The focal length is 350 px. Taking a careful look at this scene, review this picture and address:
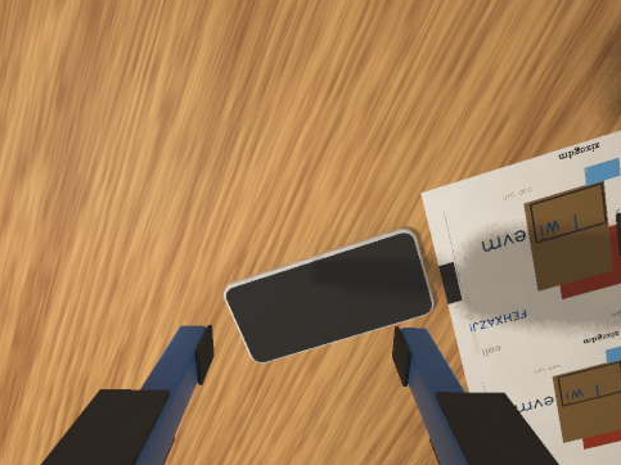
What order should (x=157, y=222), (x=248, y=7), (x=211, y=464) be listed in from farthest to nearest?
(x=211, y=464)
(x=157, y=222)
(x=248, y=7)

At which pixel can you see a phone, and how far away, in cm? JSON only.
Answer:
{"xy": [331, 296], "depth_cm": 25.3}

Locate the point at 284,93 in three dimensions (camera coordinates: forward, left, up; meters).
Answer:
(0.223, 0.017, 0.090)

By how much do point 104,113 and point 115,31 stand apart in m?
0.050

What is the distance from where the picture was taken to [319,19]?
0.695ft

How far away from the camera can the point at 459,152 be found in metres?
0.233

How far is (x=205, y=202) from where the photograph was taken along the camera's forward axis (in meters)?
0.242

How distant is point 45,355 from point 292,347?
199 mm

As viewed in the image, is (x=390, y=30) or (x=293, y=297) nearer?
(x=390, y=30)

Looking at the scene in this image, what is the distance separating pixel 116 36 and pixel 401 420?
35.1 cm

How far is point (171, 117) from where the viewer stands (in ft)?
0.745

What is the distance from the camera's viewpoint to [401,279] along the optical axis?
0.817 feet

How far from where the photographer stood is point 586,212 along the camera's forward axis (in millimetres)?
244

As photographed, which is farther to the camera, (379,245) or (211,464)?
(211,464)

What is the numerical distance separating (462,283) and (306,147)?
151mm

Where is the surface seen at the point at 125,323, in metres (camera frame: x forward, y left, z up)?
(0.268, 0.144, -0.070)

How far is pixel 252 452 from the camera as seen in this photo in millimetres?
302

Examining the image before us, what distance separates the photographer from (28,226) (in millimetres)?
247
